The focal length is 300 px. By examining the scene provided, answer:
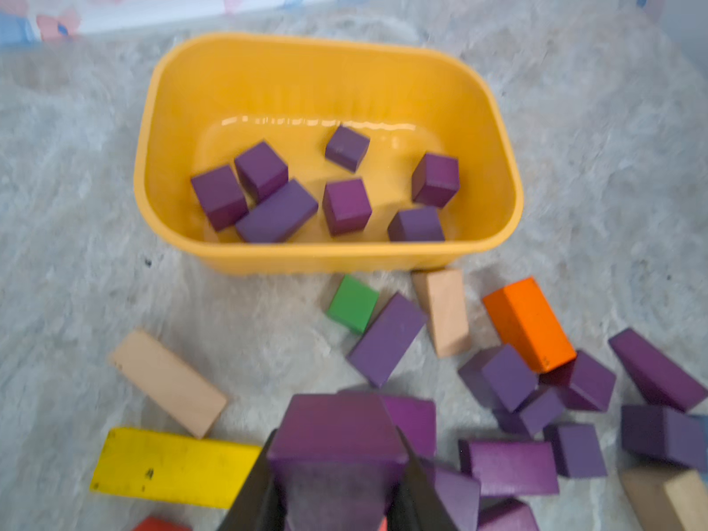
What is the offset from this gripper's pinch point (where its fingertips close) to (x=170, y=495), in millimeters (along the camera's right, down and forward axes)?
(-95, 67, 61)

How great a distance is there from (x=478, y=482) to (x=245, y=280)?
0.19 metres

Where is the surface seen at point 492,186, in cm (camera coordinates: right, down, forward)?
(10.2, -5.4, 22.8)

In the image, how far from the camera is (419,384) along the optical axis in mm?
217

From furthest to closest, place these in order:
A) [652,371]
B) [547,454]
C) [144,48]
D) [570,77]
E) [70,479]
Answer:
[570,77] > [144,48] > [652,371] > [547,454] > [70,479]

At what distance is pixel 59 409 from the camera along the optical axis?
0.17 meters

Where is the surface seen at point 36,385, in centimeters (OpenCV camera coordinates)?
(-19.7, 7.0, 17.1)

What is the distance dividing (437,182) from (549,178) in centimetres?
14.6

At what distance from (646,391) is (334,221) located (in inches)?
10.64

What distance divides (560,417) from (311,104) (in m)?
0.30

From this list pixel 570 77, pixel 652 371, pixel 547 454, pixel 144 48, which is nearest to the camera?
pixel 547 454

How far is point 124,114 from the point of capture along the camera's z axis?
0.25 metres

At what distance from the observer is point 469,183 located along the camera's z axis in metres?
0.25

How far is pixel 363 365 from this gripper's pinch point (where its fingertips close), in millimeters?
105

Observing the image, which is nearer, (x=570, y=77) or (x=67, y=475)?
(x=67, y=475)

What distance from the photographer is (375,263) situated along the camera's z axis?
0.678 feet

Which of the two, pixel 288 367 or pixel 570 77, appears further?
pixel 570 77

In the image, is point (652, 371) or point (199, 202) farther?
point (652, 371)

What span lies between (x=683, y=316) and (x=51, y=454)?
0.49 meters

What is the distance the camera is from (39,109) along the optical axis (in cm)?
23.3

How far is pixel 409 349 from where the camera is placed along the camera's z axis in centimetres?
22.4

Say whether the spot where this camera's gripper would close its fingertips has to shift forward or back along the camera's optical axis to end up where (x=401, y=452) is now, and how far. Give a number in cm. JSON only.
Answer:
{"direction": "back", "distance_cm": 2.5}

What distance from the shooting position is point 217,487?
160 millimetres

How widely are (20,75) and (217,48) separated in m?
0.19

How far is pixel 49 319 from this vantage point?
7.24 inches

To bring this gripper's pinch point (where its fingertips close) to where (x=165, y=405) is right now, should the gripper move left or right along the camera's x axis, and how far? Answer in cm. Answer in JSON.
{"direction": "left", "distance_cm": 10.6}

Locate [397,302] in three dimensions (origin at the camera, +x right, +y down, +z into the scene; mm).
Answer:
(30, 26, 219)
